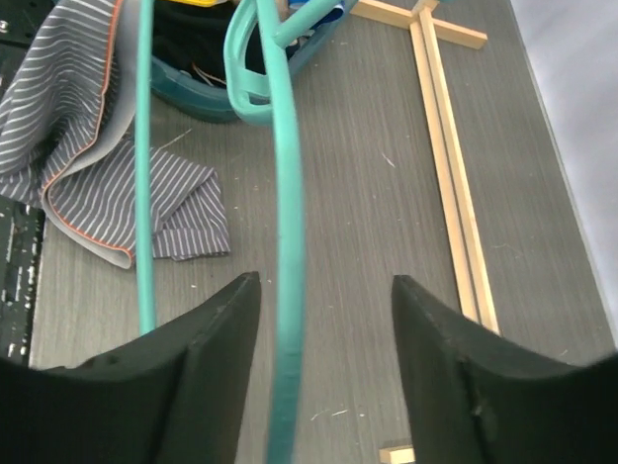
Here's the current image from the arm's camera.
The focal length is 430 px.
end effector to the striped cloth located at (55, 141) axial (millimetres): 215
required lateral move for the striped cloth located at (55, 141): left
